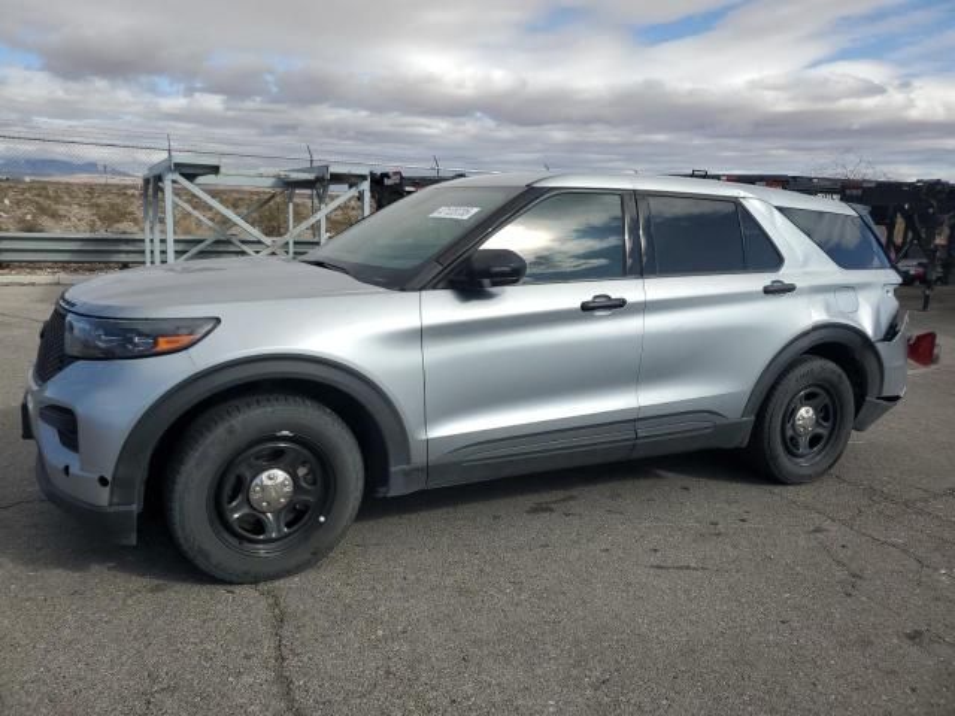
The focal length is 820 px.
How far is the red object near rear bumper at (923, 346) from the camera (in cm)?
531.6
